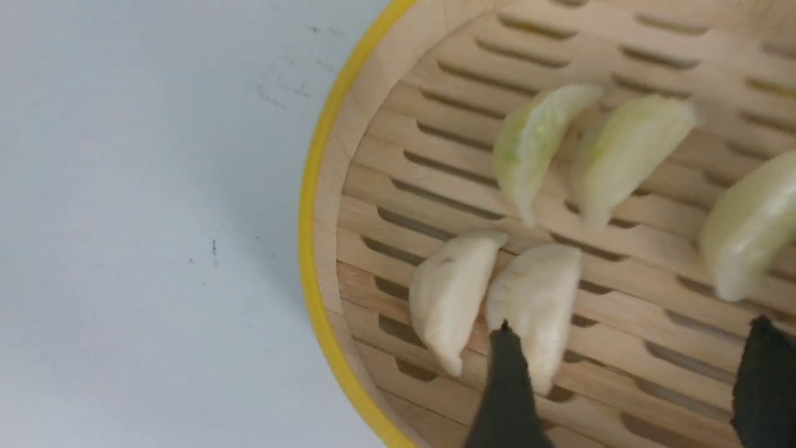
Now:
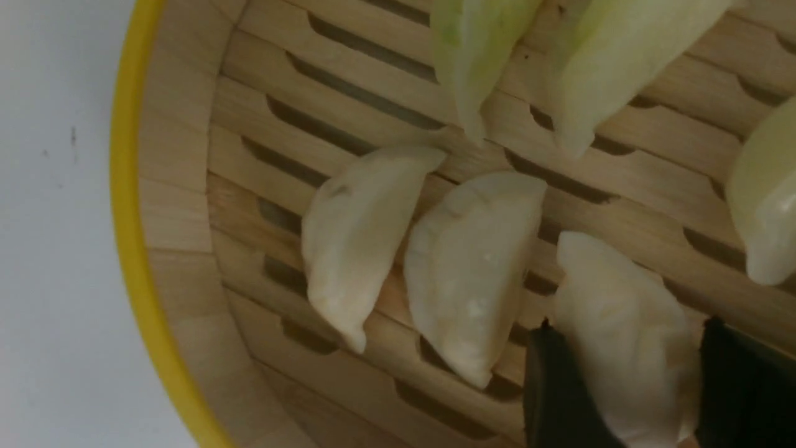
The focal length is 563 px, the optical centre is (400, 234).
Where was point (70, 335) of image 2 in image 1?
[216, 389]
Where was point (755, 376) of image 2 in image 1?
on the gripper
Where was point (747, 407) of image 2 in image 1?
on the gripper
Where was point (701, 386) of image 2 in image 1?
on the gripper
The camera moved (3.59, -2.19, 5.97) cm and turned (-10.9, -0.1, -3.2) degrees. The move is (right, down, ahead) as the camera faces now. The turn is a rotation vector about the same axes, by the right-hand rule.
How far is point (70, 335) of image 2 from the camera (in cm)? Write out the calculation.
Same point in image 1: (216, 389)
Lens distortion: small
Corrected for the turn = (216, 389) rotated by (10.9, 0.1, 3.2) degrees = (218, 268)
Disparity in x = 218 - 70 = 148 px
Pixels from centre = 218 - 400 = -182 px
Depth = (focal length * move right - pixels from centre * move ahead) / disparity = (563 * 3.59 - (-182) * 5.97) / 148 = (2021.17 - (-1086.54)) / 148 = 3107.71 / 148 = 21.0 cm
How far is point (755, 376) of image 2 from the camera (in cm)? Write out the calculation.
Same point in image 1: it moves with the camera, so can't triangulate
Depth ≈ 9.7 cm
